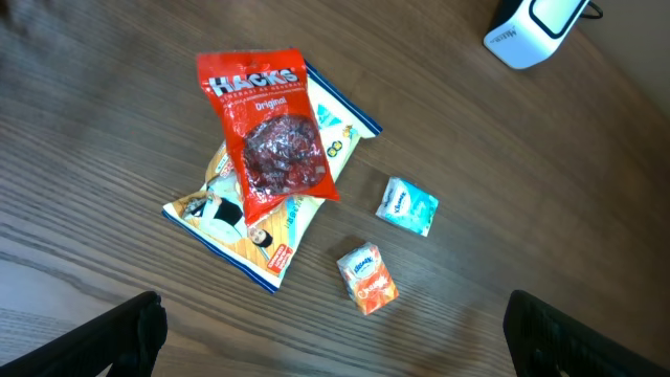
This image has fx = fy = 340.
In a frame centered on the red pouch with image x pointing right, is the x coordinate of the orange Kleenex pack negative or positive?

Positive

If a tool sweeps the red pouch leftward in the camera image, does the red pouch get closer to the orange Kleenex pack?

No

